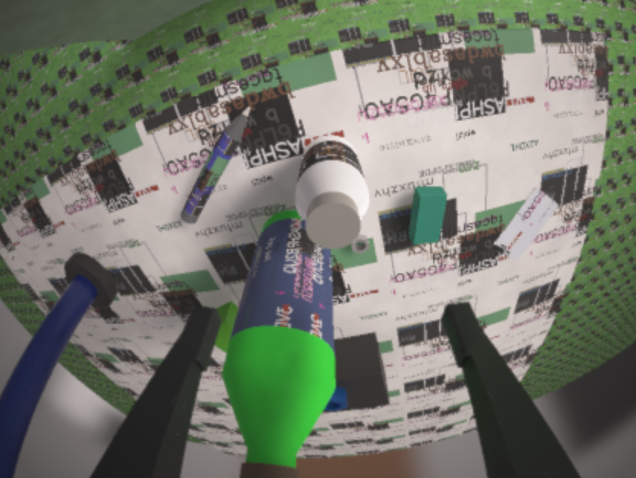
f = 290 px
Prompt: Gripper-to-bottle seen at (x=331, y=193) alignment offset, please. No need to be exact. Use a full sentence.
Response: Pointing the fingers straight at the bottle seen at (x=331, y=193) calls for a shift of 1mm to the right and 12mm up.

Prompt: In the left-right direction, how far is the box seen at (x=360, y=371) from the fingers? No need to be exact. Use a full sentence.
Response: I need to move sideways to line up with the box seen at (x=360, y=371), and the move is 39mm to the right.

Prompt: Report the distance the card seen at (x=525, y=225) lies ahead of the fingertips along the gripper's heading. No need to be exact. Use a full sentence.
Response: Looking down the gripper's axis, the fingertips are behind the card seen at (x=525, y=225) by 162mm.

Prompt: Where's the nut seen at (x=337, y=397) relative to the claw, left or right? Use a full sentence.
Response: The side of the gripper that the nut seen at (x=337, y=397) is on is the right.

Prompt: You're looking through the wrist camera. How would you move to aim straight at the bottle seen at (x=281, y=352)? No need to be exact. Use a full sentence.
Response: To face the bottle seen at (x=281, y=352) head-on, the hand should translate 25mm to the left and 49mm down.

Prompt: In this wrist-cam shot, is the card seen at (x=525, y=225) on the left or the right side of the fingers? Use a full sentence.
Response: Relative to the end effector, the card seen at (x=525, y=225) falls on the right.

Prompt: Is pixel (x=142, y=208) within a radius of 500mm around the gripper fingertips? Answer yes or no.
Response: yes

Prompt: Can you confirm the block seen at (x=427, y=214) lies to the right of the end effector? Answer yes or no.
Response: yes

